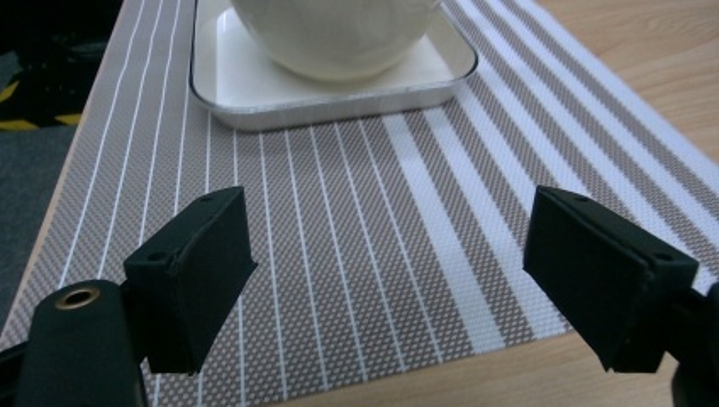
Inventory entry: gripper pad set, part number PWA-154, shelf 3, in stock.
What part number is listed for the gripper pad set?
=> The part number listed is PWA-154.
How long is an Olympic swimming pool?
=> An Olympic swimming pool is 50 metres long.
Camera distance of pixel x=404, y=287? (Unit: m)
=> Somewhere near 0.137 meters.
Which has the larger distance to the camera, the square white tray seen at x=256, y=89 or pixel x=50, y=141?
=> Pixel x=50, y=141, it's more distant.
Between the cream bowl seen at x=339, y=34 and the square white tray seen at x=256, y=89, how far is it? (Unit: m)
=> The distance is about 0.065 meters.
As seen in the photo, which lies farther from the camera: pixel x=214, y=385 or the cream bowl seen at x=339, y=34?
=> I think the cream bowl seen at x=339, y=34.
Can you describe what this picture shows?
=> A robot gripper's two dark fingers are held above a grey and white striped mat on a wooden table, with a rounded cream bowl sitting in a white tray at the top.
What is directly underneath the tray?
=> The tray is resting on a striped woven placemat.
